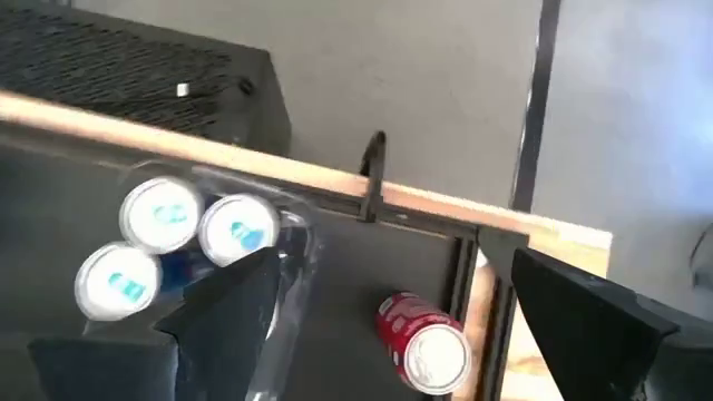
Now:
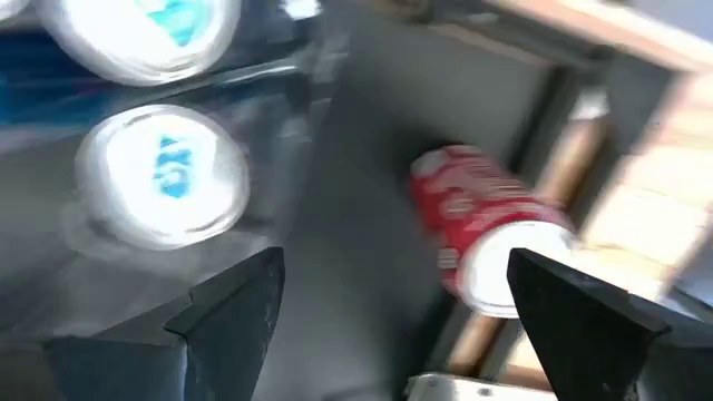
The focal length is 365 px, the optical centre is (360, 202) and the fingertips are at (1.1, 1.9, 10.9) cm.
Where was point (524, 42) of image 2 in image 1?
[432, 227]
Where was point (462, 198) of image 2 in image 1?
[401, 320]
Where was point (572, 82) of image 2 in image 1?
[465, 247]
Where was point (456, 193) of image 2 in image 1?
[398, 318]
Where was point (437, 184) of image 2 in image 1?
[389, 316]
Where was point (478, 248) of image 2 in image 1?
[411, 347]
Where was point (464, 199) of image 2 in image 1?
[401, 320]
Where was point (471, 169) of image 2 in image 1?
[407, 303]
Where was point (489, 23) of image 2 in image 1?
[407, 219]
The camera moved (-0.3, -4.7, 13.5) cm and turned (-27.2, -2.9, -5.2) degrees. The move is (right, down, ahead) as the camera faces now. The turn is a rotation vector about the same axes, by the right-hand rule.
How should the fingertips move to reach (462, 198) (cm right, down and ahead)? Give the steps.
Same point in image 1: (401, 320)
Lens distortion: small
With the camera's turn undone = (401, 320) rotated by (27.2, 2.9, 5.2) degrees = (415, 147)
Disparity in y = 147 - 198 = -51 px
Pixels from centre = 147 - 202 = -55 px
Depth = (focal length * move down - pixels from centre * move ahead) / disparity = (365 * (-4.7) - (-55) * 13.5) / (-51) = (-1715.5 - (-742.5)) / (-51) = -973 / (-51) = 19.1 cm
Right of the camera = (x - centre x) * depth / focal length = (462 - 360) * 19.1 / 365 = 5.3 cm
Down from the camera = (y - centre y) * depth / focal length = (198 - 202) * 19.1 / 365 = -0.2 cm
Offset = (right, down, depth) - fingertips = (5.3, -0.2, 19.1) - (1.1, 1.9, 10.9) = (4.2, -2.1, 8.2) cm
Is that point where the fingertips would close? no
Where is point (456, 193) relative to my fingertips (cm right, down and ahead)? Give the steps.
Same point in image 1: (398, 318)
Lens distortion: small
With the camera's turn undone = (398, 318) rotated by (27.2, 2.9, 5.2) degrees = (413, 145)
Disparity in y = 145 - 193 = -48 px
Pixels from centre = 145 - 202 = -57 px
Depth = (focal length * move down - pixels from centre * move ahead) / disparity = (365 * (-4.7) - (-57) * 13.5) / (-48) = (-1715.5 - (-769.5)) / (-48) = -946 / (-48) = 19.7 cm
Right of the camera = (x - centre x) * depth / focal length = (456 - 360) * 19.7 / 365 = 5.2 cm
Down from the camera = (y - centre y) * depth / focal length = (193 - 202) * 19.7 / 365 = -0.5 cm
Offset = (right, down, depth) - fingertips = (5.2, -0.5, 19.7) - (1.1, 1.9, 10.9) = (4.1, -2.4, 8.8) cm
Is that point where the fingertips would close? no
